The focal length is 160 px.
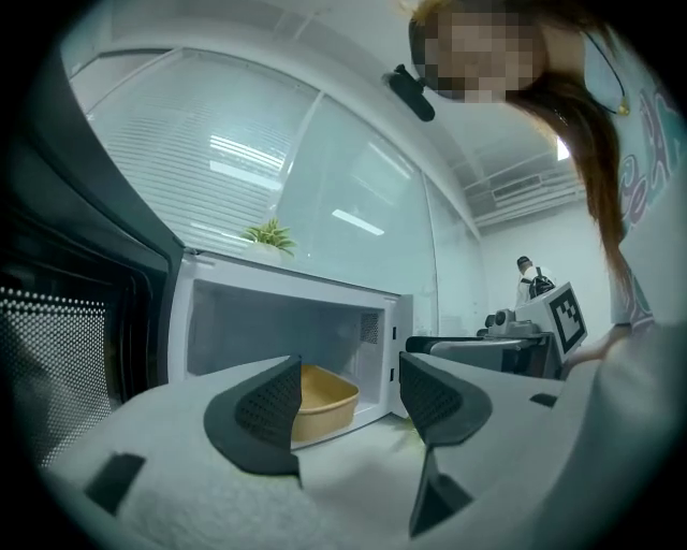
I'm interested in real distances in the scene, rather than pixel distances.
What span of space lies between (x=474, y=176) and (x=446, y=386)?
11.213 ft

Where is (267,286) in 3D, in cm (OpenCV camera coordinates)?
(-8.6, 1.2, 16.8)

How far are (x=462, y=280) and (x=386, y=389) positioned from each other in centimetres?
156.6

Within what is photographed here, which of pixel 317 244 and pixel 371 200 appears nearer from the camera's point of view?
pixel 317 244

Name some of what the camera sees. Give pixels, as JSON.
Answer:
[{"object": "container", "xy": [321, 401]}]

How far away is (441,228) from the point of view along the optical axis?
1.274 metres

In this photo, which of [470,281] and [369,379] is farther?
[470,281]

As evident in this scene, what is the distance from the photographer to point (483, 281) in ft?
6.949

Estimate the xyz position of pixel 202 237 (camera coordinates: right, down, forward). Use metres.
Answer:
(-0.395, -0.104, 0.353)

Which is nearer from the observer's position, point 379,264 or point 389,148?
point 379,264

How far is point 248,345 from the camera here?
352 millimetres

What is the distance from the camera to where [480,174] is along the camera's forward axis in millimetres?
1960

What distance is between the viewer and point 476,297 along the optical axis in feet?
5.482

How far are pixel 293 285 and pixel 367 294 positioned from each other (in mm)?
122

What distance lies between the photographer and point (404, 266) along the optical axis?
0.827 meters

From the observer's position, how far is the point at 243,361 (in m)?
0.334

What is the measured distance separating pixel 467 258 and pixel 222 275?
2179 mm

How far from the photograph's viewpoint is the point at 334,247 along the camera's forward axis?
594 millimetres
